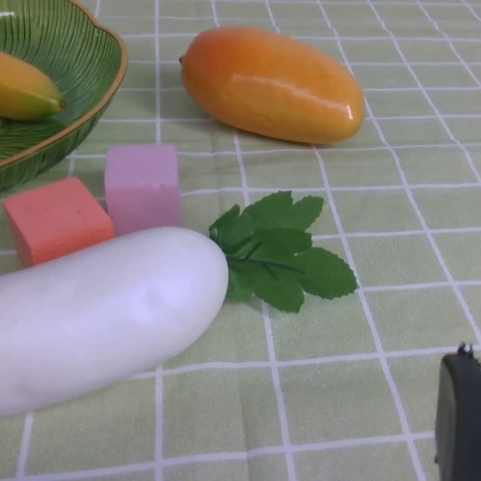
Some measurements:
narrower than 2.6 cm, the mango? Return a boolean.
false
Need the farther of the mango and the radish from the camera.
the mango
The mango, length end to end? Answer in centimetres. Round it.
approximately 12 cm
